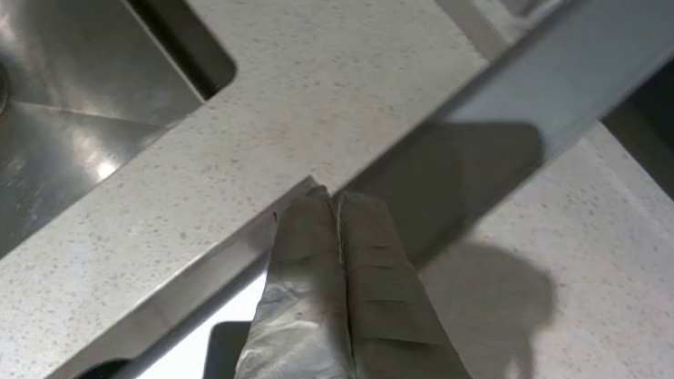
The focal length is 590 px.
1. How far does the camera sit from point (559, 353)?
About 43.7 cm.
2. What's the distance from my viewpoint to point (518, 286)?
The camera is 44.2 cm from point (518, 286).
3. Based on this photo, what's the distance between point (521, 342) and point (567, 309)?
Estimated: 4.1 cm.
